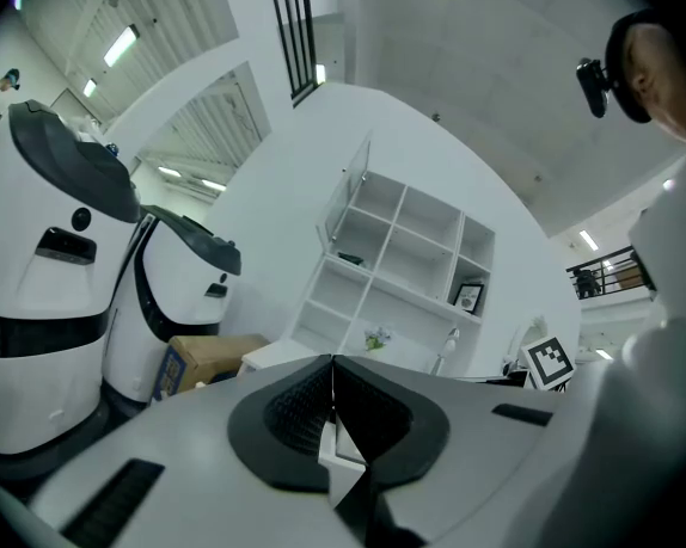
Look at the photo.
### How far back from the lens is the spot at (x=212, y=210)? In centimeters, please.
~126 cm

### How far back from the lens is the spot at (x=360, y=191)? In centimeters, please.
~118 cm

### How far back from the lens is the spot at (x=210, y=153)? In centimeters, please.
~247 cm

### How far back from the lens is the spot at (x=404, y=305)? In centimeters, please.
~112 cm

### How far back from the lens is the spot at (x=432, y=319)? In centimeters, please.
~110 cm

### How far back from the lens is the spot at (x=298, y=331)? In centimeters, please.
~106 cm

